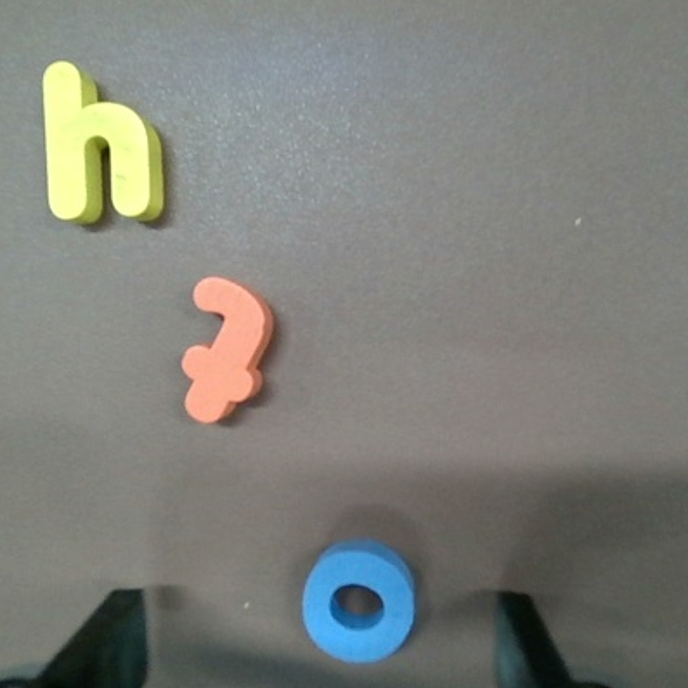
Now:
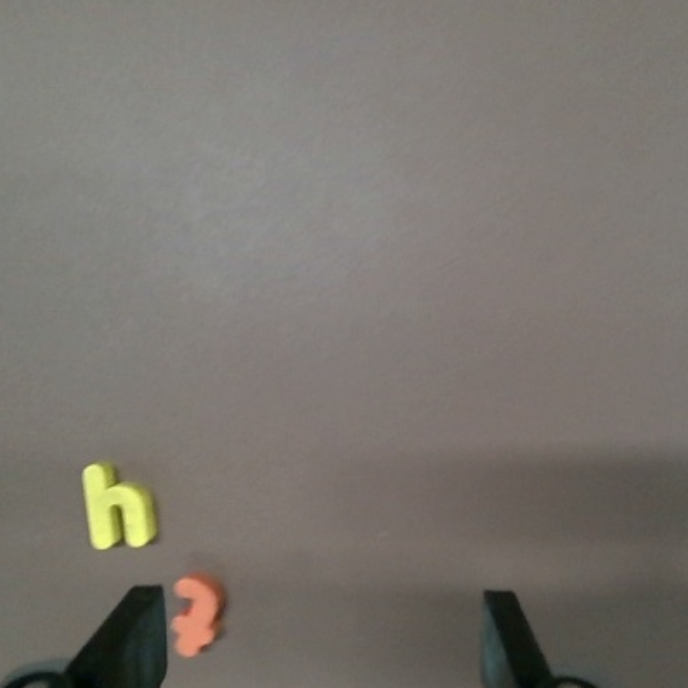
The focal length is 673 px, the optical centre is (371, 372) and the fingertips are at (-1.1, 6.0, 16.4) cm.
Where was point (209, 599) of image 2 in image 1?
[248, 318]
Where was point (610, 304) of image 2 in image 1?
out of view
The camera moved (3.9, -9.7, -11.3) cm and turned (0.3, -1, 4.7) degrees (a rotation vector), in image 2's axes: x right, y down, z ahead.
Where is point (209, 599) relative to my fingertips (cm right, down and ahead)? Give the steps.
Same point in image 1: (248, 318)
Lens distortion: small
Without the rotation = (248, 318) rotated by (-0.3, 1, -4.7) degrees = (256, 331)
Disparity in y = 331 - 599 = -268 px
Pixels from centre = 331 - 372 = -41 px
Depth = (focal length × move down - pixels from centre × move ahead) / disparity = (673 × (-9.7) - (-41) × (-11.3)) / (-268) = (-6528.1 - 463.3) / (-268) = -6991.4 / (-268) = 26.1 cm
Right of the camera ≈ -6.4 cm
Down from the camera ≈ 8.9 cm
From the fingertips = (right, down, depth) - fingertips = (-6.4, 8.9, 26.1) - (-1.1, 6.0, 16.4) = (-5.3, 2.9, 9.7) cm
Would closing now pinch that exact spot? no
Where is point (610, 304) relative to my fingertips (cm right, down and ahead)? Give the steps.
Same point in image 1: out of view, so can't triangulate
Depth by eye ≈ 24.1 cm
Right of the camera = (x - centre x) × depth / focal length = (610 - 371) × 24.1 / 673 = 8.6 cm
Down from the camera = (y - centre y) × depth / focal length = (304 - 372) × 24.1 / 673 = -2.4 cm
From the fingertips = (right, down, depth) - fingertips = (8.6, -2.4, 24.1) - (-1.1, 6.0, 16.4) = (9.7, -8.4, 7.7) cm
Would closing now pinch that exact spot? no
